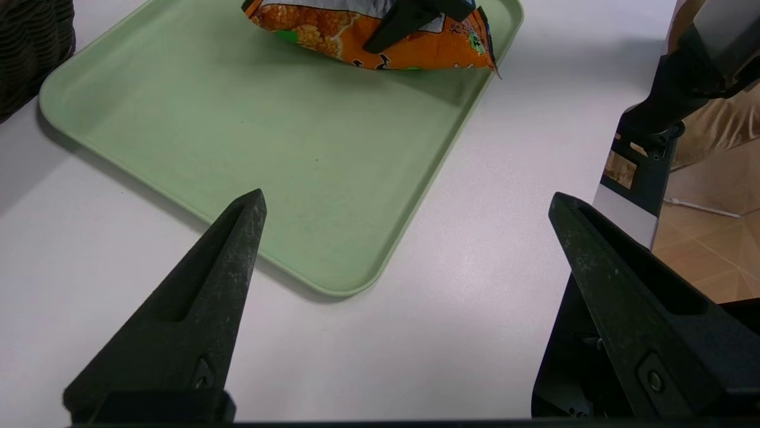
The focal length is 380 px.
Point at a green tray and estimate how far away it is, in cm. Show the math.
Location: (225, 113)
Endpoints: (122, 22), (424, 192)
Size in the image = sqrt((424 - 122)**2 + (192 - 22)**2) = 347 px
Actual size ~ 27.4 cm
Distance from the camera = focal length * actual size / size in the image = 380 * 27.4 / 347 = 30.0 cm
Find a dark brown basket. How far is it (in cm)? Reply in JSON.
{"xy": [38, 40], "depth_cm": 23.1}
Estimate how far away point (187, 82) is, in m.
0.30
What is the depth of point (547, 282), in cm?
31.3
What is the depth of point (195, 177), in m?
0.27
